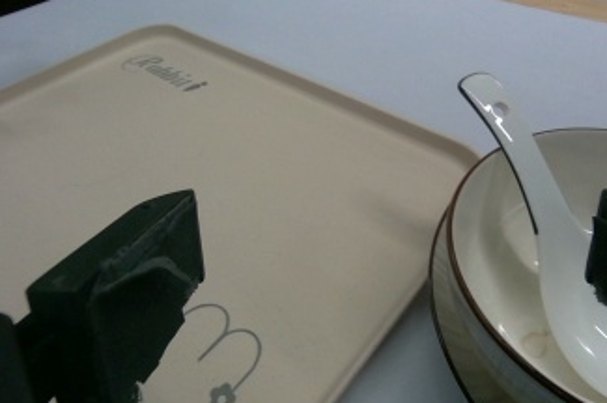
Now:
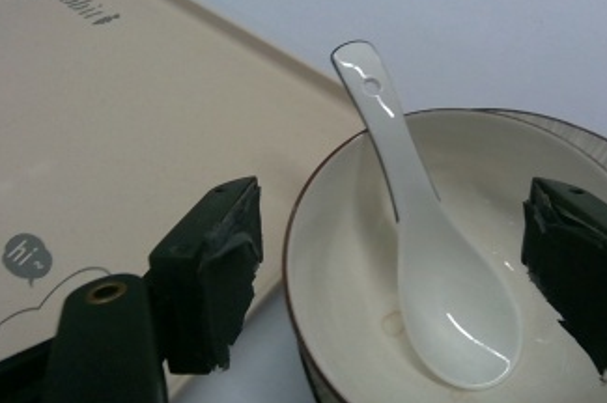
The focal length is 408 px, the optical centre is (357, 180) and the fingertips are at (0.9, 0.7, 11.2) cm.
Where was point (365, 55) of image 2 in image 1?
[488, 83]
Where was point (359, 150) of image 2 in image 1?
[491, 169]
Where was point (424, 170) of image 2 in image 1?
[555, 184]
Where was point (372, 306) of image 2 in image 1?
[508, 329]
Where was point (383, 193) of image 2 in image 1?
[508, 211]
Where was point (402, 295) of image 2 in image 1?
[548, 311]
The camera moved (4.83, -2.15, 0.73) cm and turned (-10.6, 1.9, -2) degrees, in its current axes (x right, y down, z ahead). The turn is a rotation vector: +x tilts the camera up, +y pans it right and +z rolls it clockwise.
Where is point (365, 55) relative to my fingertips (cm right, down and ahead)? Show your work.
In image 1: (488, 83)
Lens distortion: small
Corrected for the turn = (488, 83) rotated by (10.6, -1.9, 2) degrees = (486, 5)
Shift in x = 486 − 365 = 121 px
Pixels from centre = 486 − 357 = 129 px
Depth = (focal length × move right − pixels from centre × move ahead) / shift = (408 × 4.83 − 129 × 0.73) / 121 = (1970.64 − 94.17) / 121 = 1876.47 / 121 = 15.5 cm
Right of the camera = (x − centre x) × depth / focal length = (365 − 357) × 15.5 / 408 = 0.3 cm
Down from the camera = (y − centre y) × depth / focal length = (55 − 180) × 15.5 / 408 = -4.7 cm
From the fingertips = (right, down, depth) − fingertips = (0.3, -4.7, 15.5) − (0.9, 0.7, 11.2) = (-0.6, -5.4, 4.3) cm
If I closed now, would that point be between the fingertips? no
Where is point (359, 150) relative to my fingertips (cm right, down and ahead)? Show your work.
In image 1: (491, 169)
Lens distortion: small
Corrected for the turn = (491, 169) rotated by (10.6, -1.9, 2) degrees = (480, 97)
Shift in x = 480 − 359 = 121 px
Pixels from centre = 480 − 357 = 123 px
Depth = (focal length × move right − pixels from centre × move ahead) / shift = (408 × 4.83 − 123 × 0.73) / 121 = (1970.64 − 89.79) / 121 = 1880.85 / 121 = 15.5 cm
Right of the camera = (x − centre x) × depth / focal length = (359 − 357) × 15.5 / 408 = 0.1 cm
Down from the camera = (y − centre y) × depth / focal length = (150 − 180) × 15.5 / 408 = -1.1 cm
From the fingertips = (right, down, depth) − fingertips = (0.1, -1.1, 15.5) − (0.9, 0.7, 11.2) = (-0.8, -1.8, 4.3) cm
If I closed now, would that point be between the fingertips? no
